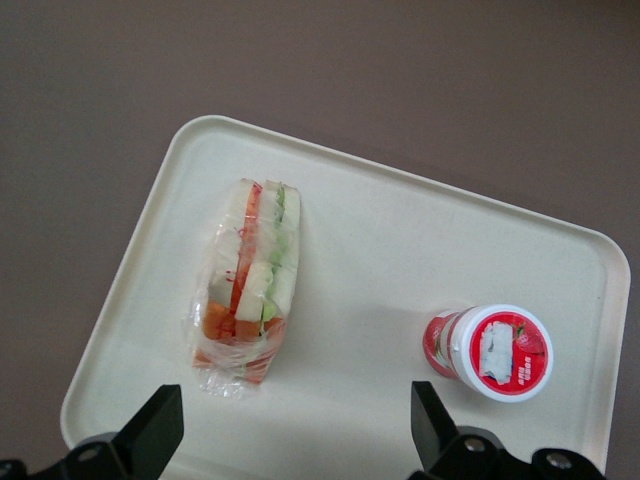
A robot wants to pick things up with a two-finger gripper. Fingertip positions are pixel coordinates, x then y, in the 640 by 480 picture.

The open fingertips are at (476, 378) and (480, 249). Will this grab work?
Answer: No

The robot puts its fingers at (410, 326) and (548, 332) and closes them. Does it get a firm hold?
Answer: Yes

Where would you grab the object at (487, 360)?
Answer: [[479, 412], [483, 289]]

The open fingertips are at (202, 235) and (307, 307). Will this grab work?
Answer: Yes

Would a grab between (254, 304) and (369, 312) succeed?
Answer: No

